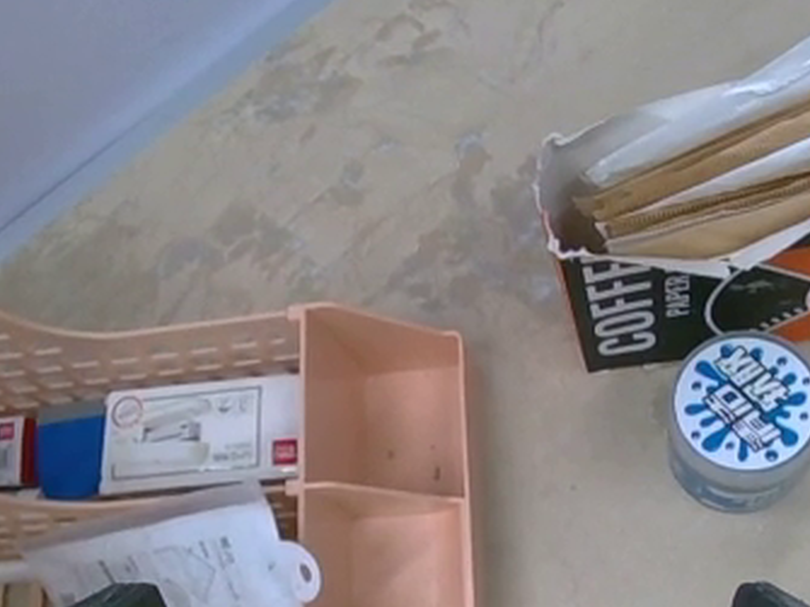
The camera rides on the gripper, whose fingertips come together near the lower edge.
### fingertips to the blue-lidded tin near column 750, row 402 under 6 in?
nope

